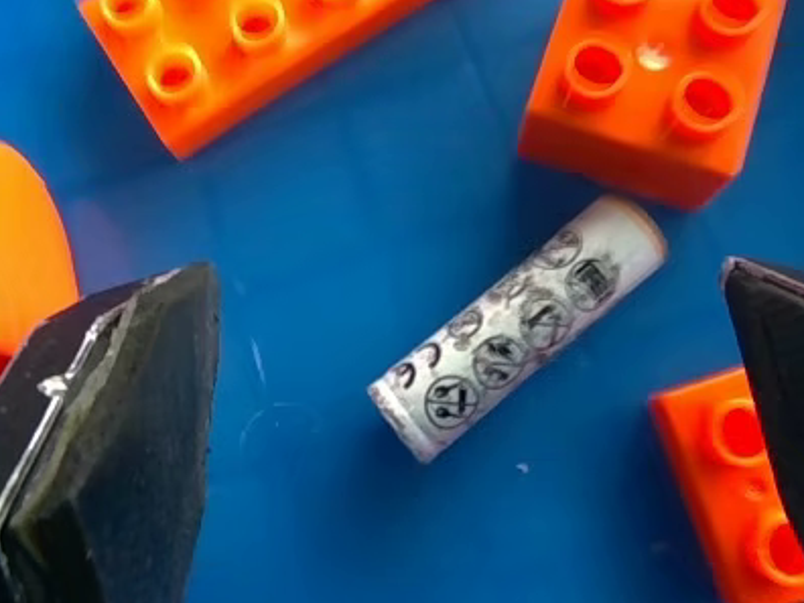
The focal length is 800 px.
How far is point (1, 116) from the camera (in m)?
0.142
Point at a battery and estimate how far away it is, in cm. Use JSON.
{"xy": [516, 325], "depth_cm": 11.8}
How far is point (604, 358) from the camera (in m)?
0.125
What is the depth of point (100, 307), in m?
0.079
